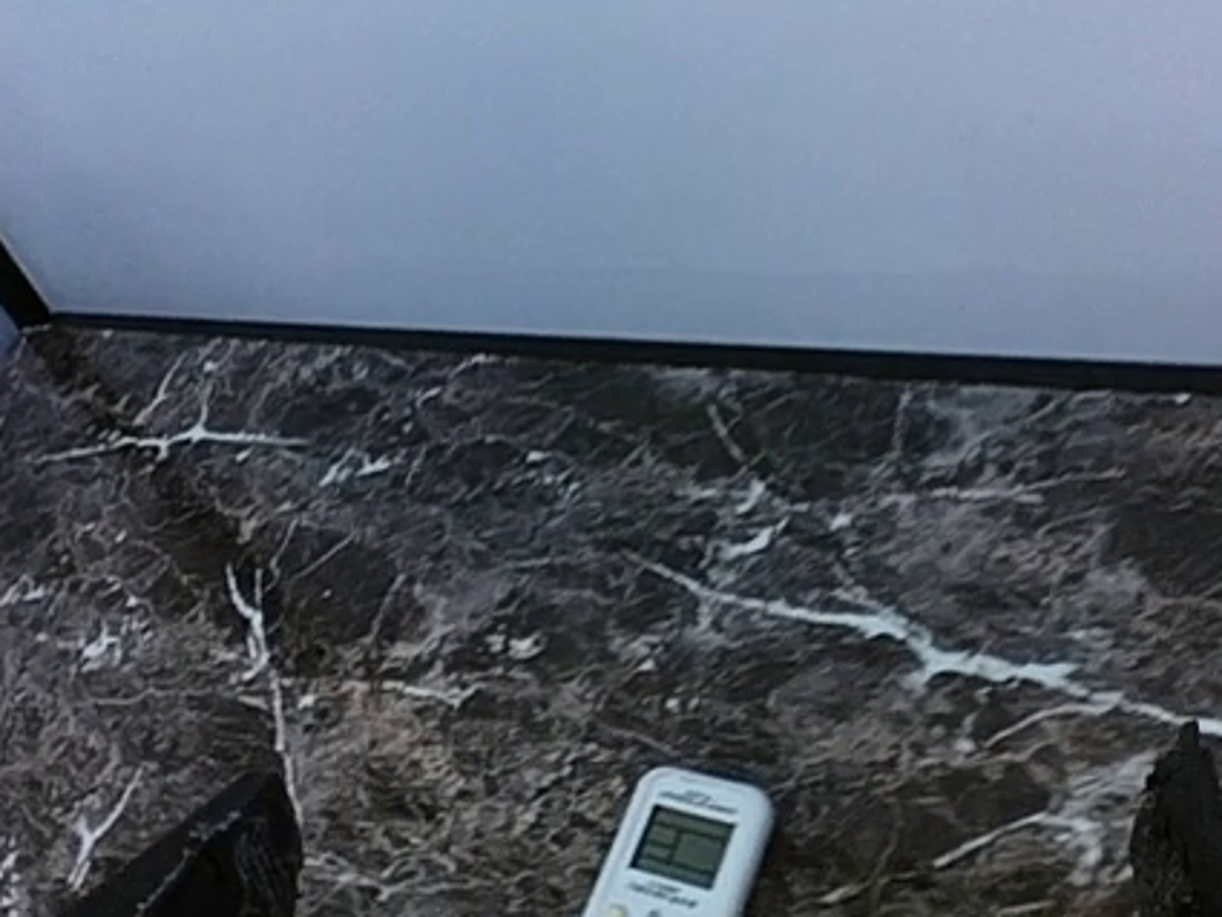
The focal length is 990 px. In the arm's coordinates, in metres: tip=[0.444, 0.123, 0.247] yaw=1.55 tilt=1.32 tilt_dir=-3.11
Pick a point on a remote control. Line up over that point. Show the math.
Remote control: pixel (671, 889)
Going straight down, the gripper lands: below the picture
Error right in the picture ≈ -0.060 m
Error up in the picture ≈ 0.067 m
Picture right, in the arm's axes = (cos(yaw), sin(yaw)) = (cos(1.55), sin(1.55)) = (0.021, 1.000)
Picture up, in the arm's axes = (-sin(yaw), cos(yaw)) = (-1.000, 0.021)
Move = error right · picture right + error up · picture up = -0.060 · (0.021, 1.000) + 0.067 · (-1.000, 0.021) = (-0.068, -0.059) m
Target = tip + move = (0.444, 0.123) + (-0.068, -0.059) = (0.376, 0.064) m
Distance to move = √((-0.068)² + (-0.059)²) = 0.090 m
Lined up before the move (within 0.02 m)? 0.090 ≥ 0.02, so no
